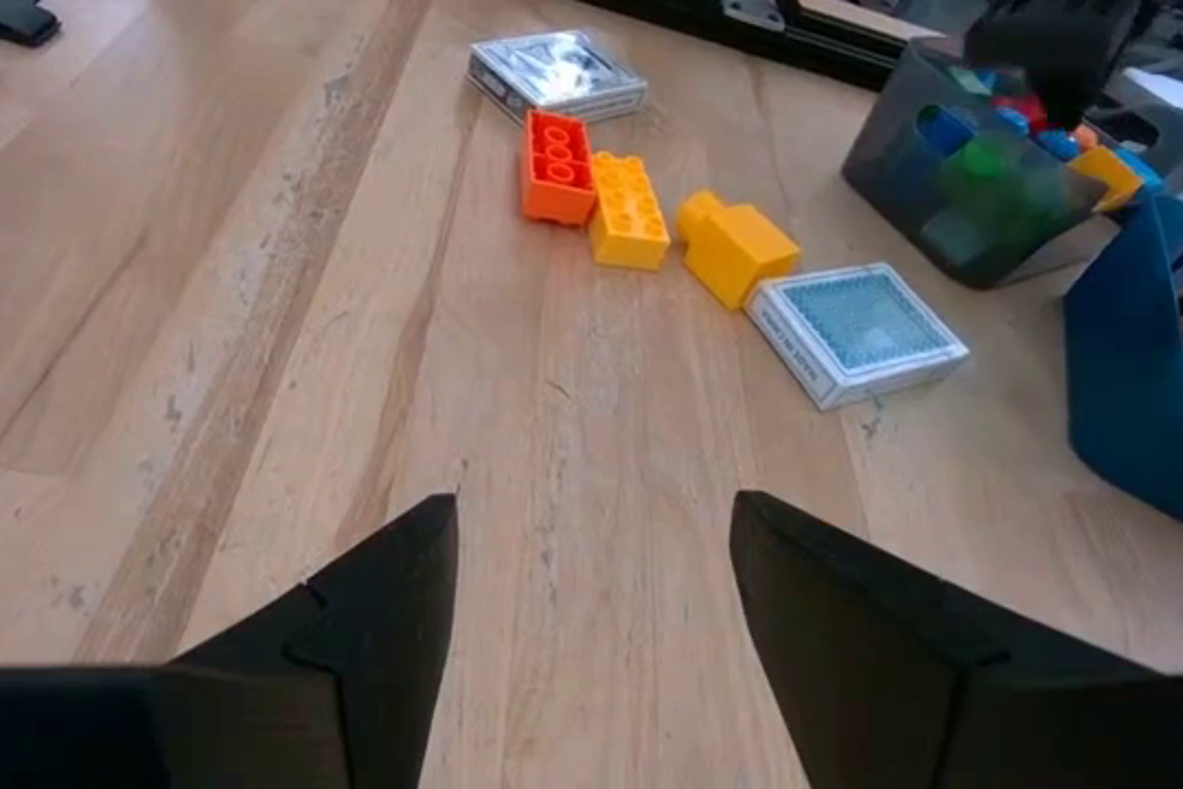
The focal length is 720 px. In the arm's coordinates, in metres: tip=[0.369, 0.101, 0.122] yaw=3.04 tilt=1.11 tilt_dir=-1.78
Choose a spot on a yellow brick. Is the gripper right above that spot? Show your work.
Yellow brick: at (632, 239)
Where the gripper would land: (476, 756)
Gap right in the picture ≈ 0.058 m
Gap up in the picture ≈ 0.219 m
Picture right, in the arm's axes = (cos(yaw), sin(yaw)) = (cos(3.04), sin(3.04)) = (-0.995, 0.101)
Picture up, in the arm's axes = (-sin(yaw), cos(yaw)) = (-0.101, -0.995)
Move = gap right * picture right + gap up * picture up = 0.058 * (-0.995, 0.101) + 0.219 * (-0.101, -0.995) = (-0.080, -0.212) m
Target = tip + move = (0.369, 0.101) + (-0.080, -0.212) = (0.289, -0.111) m
Distance to move = sqrt((-0.080)^2 + (-0.212)^2) = 0.227 m
Lined up (within 0.02 m)? 0.227 >= 0.02, so no
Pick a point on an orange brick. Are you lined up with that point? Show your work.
Orange brick: at (557, 178)
Where the gripper would land: (476, 756)
Gap right in the picture ≈ 0.022 m
Gap up in the picture ≈ 0.248 m
Picture right, in the arm's axes = (cos(yaw), sin(yaw)) = (cos(3.04), sin(3.04)) = (-0.995, 0.101)
Picture up, in the arm's axes = (-sin(yaw), cos(yaw)) = (-0.101, -0.995)
Move = gap right * picture right + gap up * picture up = 0.022 * (-0.995, 0.101) + 0.248 * (-0.101, -0.995) = (-0.047, -0.245) m
Target = tip + move = (0.369, 0.101) + (-0.047, -0.245) = (0.322, -0.144) m
Distance to move = sqrt((-0.047)^2 + (-0.245)^2) = 0.249 m
Lined up (within 0.02 m)? 0.249 >= 0.02, so no
